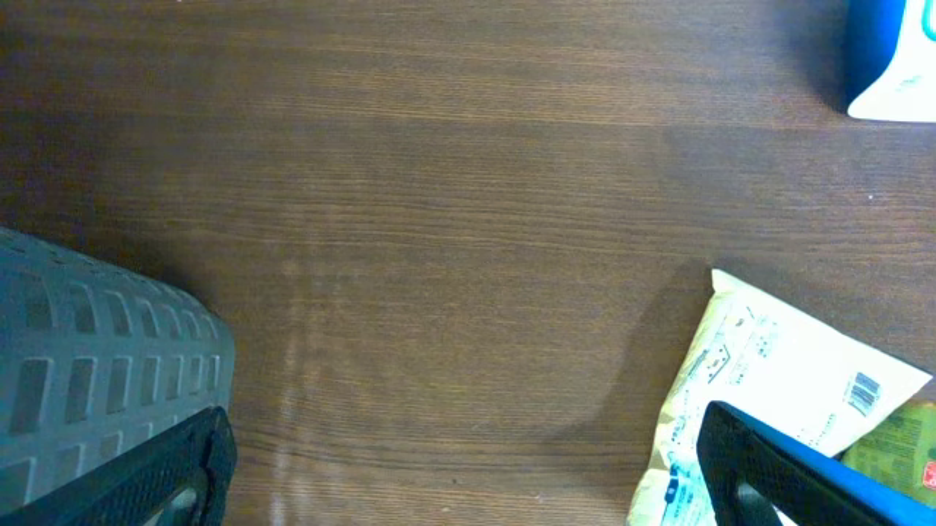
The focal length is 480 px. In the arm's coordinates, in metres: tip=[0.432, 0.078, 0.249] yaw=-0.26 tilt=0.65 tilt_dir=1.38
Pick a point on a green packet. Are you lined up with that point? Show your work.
Green packet: at (892, 455)
Going straight down, the gripper lands at: (485, 376)
Error right in the picture ~ 0.249 m
Error up in the picture ~ -0.041 m
Picture right, in the arm's axes = (cos(yaw), sin(yaw)) = (cos(-0.26), sin(-0.26)) = (0.966, -0.257)
Picture up, in the arm's axes = (-sin(yaw), cos(yaw)) = (0.257, 0.966)
Move = error right * picture right + error up * picture up = 0.249 * (0.966, -0.257) + (-0.041) * (0.257, 0.966) = (0.230, -0.104) m
Goal = tip + move = (0.432, 0.078) + (0.230, -0.104) = (0.662, -0.026) m
Distance to move = sqrt(0.230**2 + (-0.104)**2) = 0.252 m
Lined up (within 0.02 m)? 0.252 >= 0.02, so no
